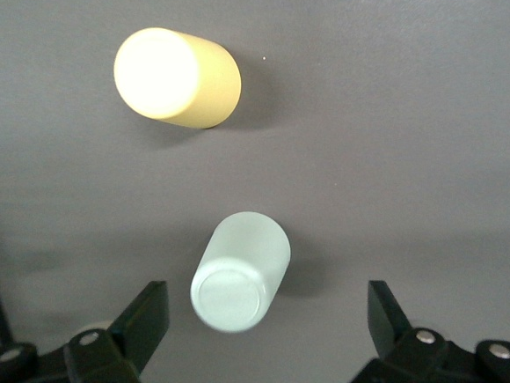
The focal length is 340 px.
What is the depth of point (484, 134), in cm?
28.8
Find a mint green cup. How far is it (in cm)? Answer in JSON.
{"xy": [240, 269], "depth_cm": 21.8}
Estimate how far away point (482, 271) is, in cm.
30.9
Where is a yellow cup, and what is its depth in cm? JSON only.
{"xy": [176, 77], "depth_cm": 21.2}
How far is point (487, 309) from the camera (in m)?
0.314
